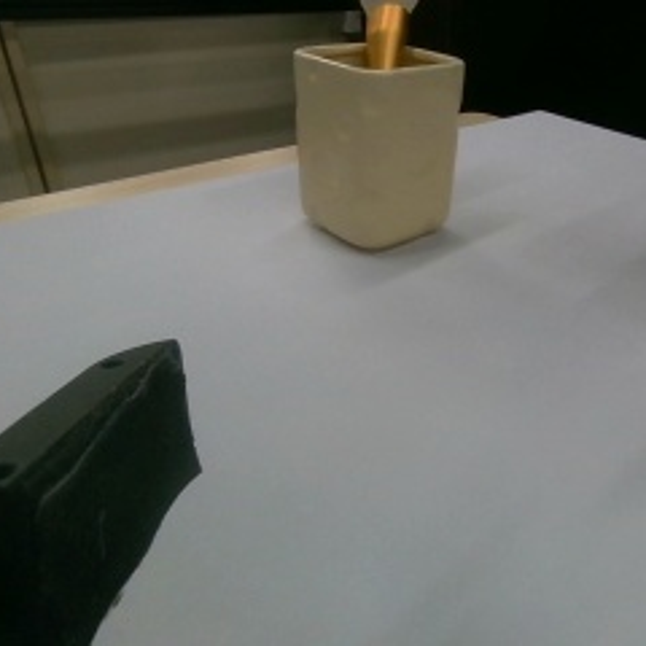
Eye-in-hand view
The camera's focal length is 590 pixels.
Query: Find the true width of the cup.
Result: approx. 9.6 cm
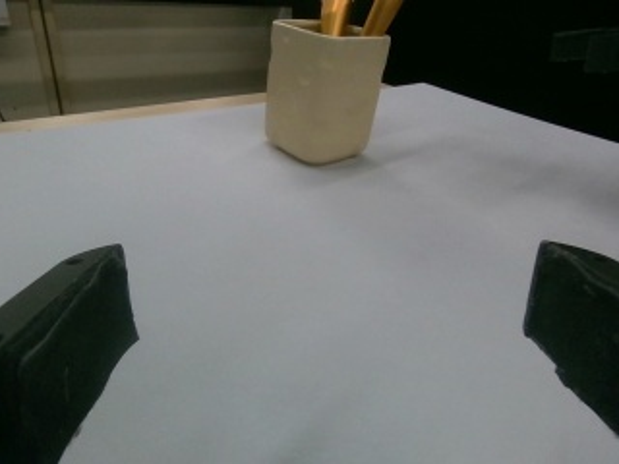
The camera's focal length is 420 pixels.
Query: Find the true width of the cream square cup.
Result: approx. 9.7 cm
